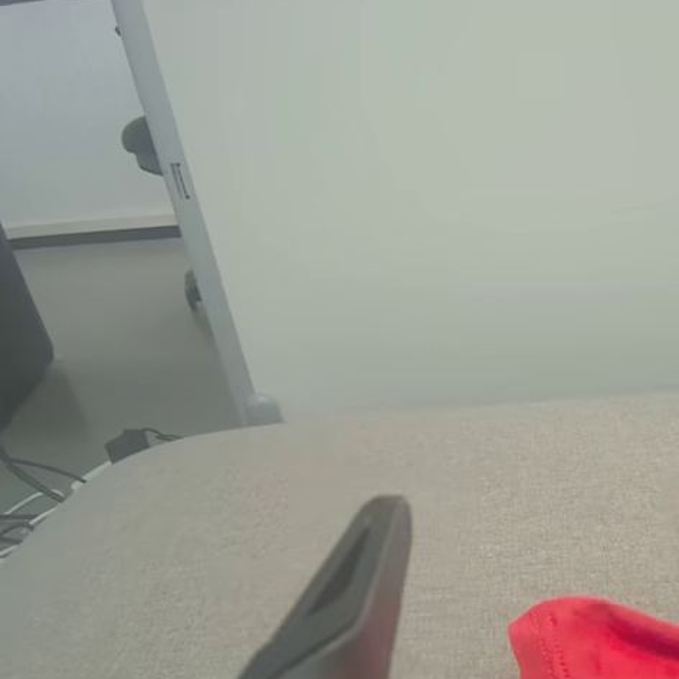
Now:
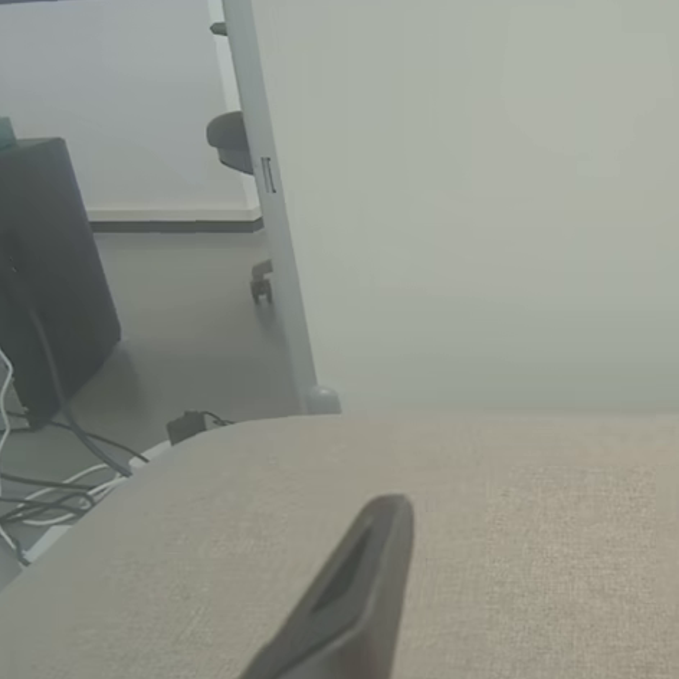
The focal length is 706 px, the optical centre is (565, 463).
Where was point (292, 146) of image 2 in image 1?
[201, 150]
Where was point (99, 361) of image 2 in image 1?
[31, 385]
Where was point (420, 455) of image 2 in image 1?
[351, 462]
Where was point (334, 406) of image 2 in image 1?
[274, 414]
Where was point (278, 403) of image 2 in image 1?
[219, 414]
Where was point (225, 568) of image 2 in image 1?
[152, 599]
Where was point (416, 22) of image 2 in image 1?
[316, 13]
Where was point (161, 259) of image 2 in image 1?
[90, 273]
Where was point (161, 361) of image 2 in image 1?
[98, 379]
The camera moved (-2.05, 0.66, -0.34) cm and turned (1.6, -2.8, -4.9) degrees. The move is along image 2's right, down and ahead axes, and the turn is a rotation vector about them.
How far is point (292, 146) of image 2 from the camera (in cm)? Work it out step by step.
In image 1: (201, 150)
Lens distortion: too large to triangulate
Depth ≈ 73.3 cm
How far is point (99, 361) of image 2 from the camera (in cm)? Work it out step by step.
In image 1: (31, 385)
Lens distortion: too large to triangulate
Depth ≈ 166.9 cm
